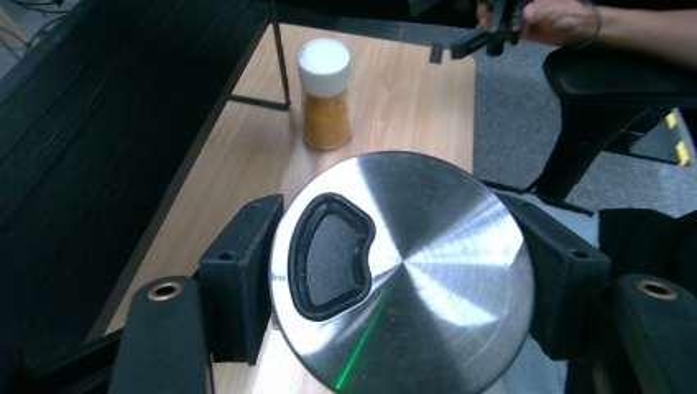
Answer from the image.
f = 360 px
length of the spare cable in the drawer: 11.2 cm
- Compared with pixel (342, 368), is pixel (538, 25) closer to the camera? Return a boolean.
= false
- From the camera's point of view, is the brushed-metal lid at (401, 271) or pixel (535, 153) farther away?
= pixel (535, 153)
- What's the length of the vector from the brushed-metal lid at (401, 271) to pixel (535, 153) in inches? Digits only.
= 54.3
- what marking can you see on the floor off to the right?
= there's some yellow and black striped marking on it.
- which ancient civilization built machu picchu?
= machu picchu was built by the inca.
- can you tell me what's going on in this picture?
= a black gripper is holding a round, shiny metal object above a wooden table, with a white-capped container on the table and someone's hand in the background.
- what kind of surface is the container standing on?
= a light wooden tabletop
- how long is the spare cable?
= the spare cable is 11.2 cm long.
